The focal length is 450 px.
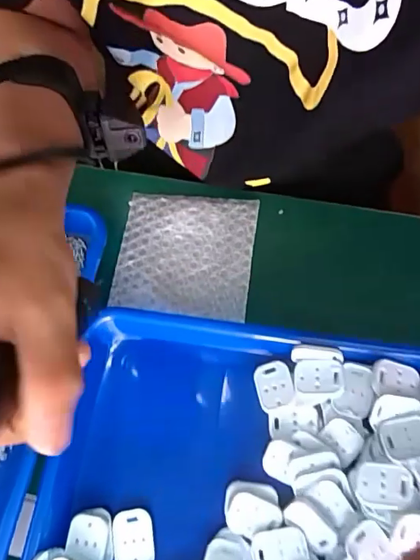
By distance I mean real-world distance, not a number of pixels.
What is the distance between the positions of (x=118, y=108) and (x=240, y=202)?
0.153 metres

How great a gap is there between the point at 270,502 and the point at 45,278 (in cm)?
24.7

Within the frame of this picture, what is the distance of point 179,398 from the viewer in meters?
0.382

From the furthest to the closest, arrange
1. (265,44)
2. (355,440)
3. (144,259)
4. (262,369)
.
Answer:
1. (144,259)
2. (262,369)
3. (355,440)
4. (265,44)

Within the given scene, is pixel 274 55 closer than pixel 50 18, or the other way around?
pixel 274 55

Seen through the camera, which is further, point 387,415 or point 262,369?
point 262,369

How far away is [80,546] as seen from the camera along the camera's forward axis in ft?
1.152

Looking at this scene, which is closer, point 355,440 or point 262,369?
point 355,440

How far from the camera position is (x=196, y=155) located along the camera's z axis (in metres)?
0.422

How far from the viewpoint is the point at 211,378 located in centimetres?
38.4

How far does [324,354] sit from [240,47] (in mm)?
238

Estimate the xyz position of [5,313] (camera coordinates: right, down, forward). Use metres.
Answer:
(-0.083, 0.014, 0.194)

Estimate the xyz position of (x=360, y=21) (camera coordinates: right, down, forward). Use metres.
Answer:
(0.083, -0.141, 0.239)

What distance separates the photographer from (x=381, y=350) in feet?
1.124

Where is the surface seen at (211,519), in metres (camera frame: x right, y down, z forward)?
(0.002, 0.182, 0.349)

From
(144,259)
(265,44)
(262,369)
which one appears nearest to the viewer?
(265,44)

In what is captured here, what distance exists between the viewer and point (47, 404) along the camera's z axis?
192 mm

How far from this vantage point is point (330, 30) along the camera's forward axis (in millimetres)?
266

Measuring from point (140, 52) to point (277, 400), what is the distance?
31.1 centimetres

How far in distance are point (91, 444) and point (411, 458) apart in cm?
24.8

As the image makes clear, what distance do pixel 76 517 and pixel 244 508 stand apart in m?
0.129

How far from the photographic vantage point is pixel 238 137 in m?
0.382

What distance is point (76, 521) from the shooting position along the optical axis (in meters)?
0.357
